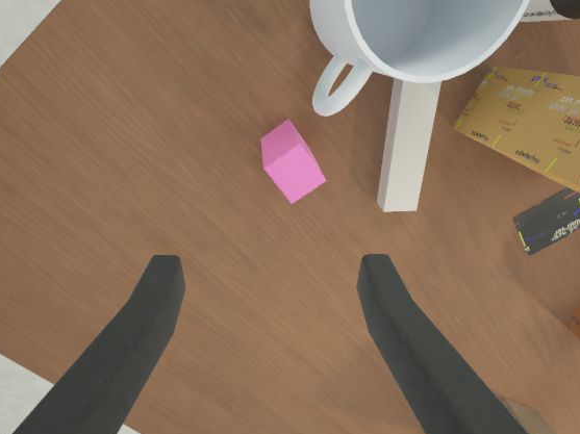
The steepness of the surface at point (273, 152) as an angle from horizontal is 90°.
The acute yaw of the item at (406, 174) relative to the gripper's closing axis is 90°.
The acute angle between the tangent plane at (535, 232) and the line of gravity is 90°.
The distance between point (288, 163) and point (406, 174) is 11.9 centimetres.
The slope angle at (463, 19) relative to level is 90°.
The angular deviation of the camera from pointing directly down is 28°.
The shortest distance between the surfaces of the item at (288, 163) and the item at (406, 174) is 6.3 centimetres.
